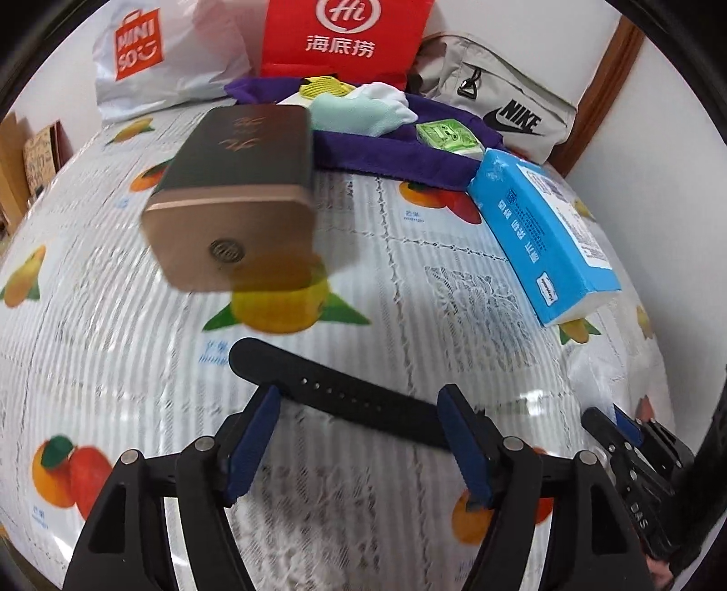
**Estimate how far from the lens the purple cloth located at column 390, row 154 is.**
0.201 m

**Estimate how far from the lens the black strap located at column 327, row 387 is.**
0.123 m

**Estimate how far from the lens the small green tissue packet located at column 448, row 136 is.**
0.245 m

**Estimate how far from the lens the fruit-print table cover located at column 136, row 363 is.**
0.108 m

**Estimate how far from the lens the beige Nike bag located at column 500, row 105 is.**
0.316 m

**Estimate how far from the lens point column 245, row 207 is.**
0.098 m

